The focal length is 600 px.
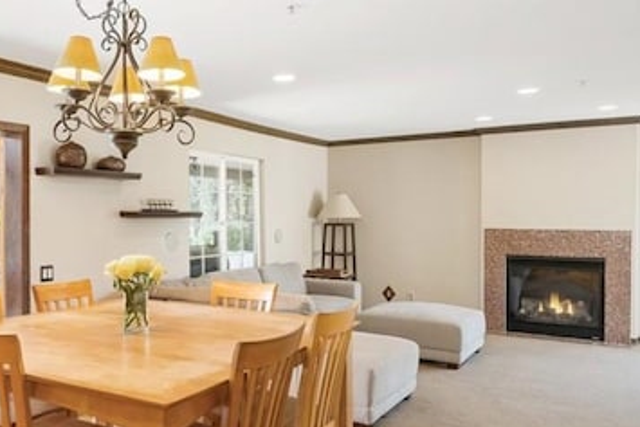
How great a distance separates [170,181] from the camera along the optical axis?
5.38 meters

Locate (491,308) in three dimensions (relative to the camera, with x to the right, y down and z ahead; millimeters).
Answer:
(1977, 1136, 7326)

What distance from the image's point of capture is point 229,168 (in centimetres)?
658

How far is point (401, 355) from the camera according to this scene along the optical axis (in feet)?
13.9

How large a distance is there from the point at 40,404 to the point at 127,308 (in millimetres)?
591

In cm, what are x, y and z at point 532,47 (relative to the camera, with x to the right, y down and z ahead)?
(130, -103, 400)

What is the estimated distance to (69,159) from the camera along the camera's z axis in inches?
160

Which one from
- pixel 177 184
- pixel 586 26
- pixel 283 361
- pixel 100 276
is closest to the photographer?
pixel 283 361

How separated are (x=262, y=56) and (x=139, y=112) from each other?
1564mm

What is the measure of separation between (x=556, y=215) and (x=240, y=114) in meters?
3.72

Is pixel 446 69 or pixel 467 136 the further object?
pixel 467 136

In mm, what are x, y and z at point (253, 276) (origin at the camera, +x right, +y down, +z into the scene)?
(-696, 647, 6052)

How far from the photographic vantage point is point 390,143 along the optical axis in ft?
26.4

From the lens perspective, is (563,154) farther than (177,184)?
Yes

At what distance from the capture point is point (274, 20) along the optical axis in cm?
326

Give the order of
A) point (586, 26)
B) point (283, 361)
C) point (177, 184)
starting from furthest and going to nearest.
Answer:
point (177, 184)
point (586, 26)
point (283, 361)

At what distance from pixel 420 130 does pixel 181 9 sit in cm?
487

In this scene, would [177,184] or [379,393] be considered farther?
[177,184]

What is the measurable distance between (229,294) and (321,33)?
1580mm

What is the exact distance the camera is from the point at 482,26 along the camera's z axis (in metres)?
3.51

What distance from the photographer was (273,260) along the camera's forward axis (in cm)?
713

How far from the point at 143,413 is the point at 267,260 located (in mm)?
5452

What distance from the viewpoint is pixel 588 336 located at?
22.8ft
